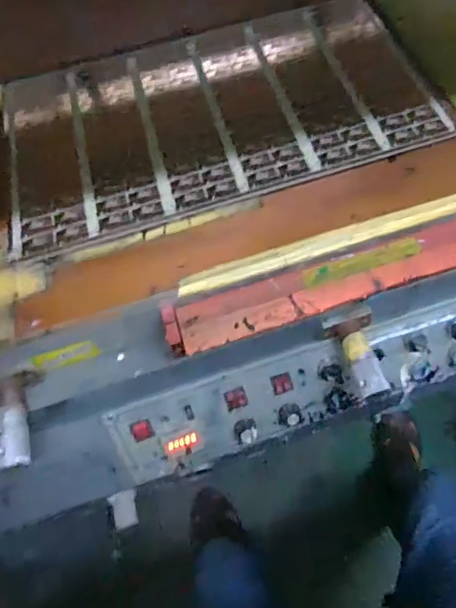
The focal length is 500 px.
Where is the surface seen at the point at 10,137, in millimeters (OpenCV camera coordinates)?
(-276, -214, 647)

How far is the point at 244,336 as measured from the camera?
0.498 metres

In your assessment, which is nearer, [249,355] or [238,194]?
[238,194]

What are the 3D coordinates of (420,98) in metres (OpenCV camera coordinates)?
(0.234, -0.250, 0.573)

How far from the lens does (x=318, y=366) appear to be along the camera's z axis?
24.82 inches

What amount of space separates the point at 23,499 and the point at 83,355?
236mm

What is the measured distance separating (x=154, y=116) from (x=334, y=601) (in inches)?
35.53

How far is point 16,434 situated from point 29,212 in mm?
238

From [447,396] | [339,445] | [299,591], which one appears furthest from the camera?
[339,445]

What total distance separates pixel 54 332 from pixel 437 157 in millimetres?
449

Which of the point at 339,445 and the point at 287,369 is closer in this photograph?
the point at 287,369

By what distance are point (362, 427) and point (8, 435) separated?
103.6 centimetres

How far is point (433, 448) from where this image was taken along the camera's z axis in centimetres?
128.1

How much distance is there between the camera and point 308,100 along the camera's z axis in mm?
601

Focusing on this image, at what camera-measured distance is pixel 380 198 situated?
0.521 meters

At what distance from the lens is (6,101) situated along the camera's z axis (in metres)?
0.663

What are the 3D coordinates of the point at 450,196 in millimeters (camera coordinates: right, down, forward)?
(233, -112, 500)

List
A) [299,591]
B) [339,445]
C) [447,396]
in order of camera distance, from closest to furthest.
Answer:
[299,591] → [447,396] → [339,445]

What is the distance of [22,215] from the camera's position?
0.582 m

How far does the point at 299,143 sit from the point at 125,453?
0.432 m

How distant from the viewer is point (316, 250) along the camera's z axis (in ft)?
1.651

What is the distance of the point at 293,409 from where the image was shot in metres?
0.652
